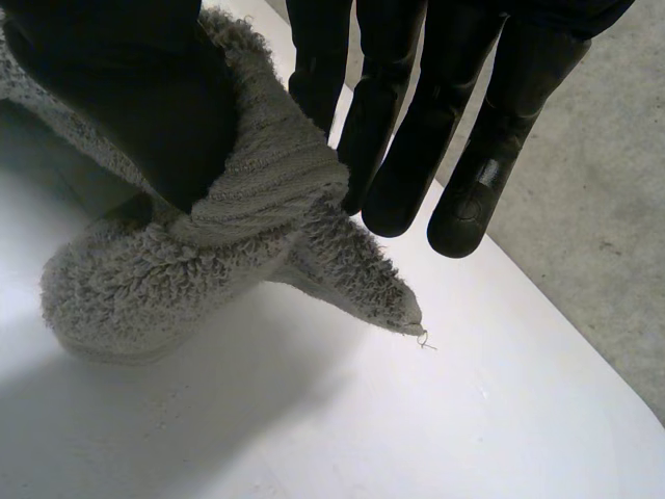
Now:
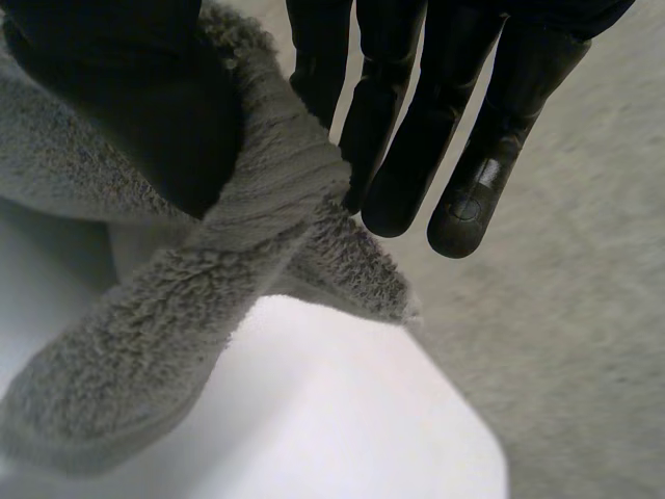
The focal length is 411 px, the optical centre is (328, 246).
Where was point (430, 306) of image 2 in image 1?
[567, 255]
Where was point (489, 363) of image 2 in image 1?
[646, 321]
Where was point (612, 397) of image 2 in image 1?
out of view
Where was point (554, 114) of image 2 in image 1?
out of view
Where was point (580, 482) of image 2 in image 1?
out of view
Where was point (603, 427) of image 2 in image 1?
out of view
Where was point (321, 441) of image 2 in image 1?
[479, 397]
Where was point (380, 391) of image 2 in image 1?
[526, 347]
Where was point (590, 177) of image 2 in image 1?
out of view
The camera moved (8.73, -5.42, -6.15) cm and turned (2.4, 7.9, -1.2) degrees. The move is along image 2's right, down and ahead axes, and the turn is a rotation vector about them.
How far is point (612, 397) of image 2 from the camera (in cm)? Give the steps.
In image 1: out of view, so can't triangulate
Depth ≈ 59.3 cm
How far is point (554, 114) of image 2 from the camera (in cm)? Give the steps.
In image 1: out of view, so can't triangulate
Depth ≈ 56.5 cm
